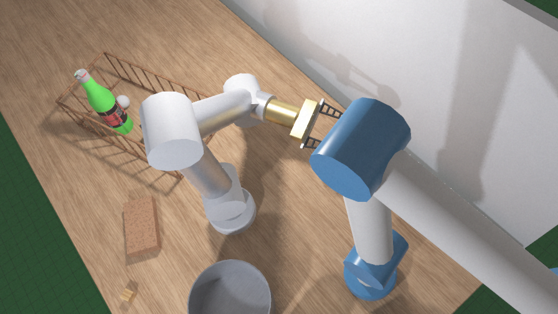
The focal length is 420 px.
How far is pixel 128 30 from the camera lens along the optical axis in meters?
1.374

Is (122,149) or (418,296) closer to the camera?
(418,296)

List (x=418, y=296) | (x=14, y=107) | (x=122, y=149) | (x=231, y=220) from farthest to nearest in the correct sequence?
(x=14, y=107) > (x=122, y=149) > (x=231, y=220) > (x=418, y=296)

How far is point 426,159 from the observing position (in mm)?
1035

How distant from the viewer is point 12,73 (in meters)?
1.339

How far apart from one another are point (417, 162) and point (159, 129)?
37.8cm

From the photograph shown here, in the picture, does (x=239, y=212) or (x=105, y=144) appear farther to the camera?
(x=105, y=144)

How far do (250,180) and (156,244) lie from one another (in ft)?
0.896

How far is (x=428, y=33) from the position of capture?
2.487 ft

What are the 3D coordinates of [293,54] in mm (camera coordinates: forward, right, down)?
(1289, 45, -317)

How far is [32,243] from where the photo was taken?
2.025 metres

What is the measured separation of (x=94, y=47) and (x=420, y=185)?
1.226 m

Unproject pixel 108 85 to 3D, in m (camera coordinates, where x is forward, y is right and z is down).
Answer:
(1.235, -0.507, -0.211)

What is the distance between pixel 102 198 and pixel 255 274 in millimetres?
461

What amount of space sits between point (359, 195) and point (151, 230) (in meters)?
0.657

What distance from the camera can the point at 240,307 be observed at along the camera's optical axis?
2.977 ft

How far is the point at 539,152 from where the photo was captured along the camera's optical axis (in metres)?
0.718

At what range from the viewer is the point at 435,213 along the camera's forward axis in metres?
0.476

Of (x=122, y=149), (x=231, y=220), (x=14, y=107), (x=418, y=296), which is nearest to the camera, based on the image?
(x=418, y=296)

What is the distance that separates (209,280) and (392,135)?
599 millimetres

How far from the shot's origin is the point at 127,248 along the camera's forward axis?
0.975 m

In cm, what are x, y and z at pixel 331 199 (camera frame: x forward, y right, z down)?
(100.9, 12.6, 10.2)
